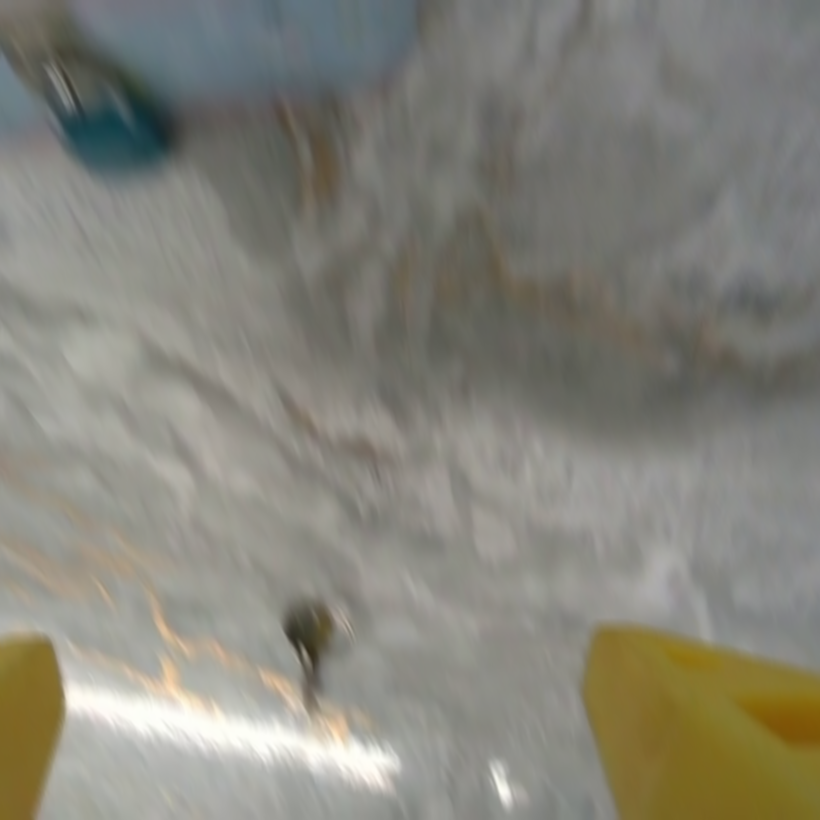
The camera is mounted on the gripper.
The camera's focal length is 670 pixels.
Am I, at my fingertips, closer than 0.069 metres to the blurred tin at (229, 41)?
No.
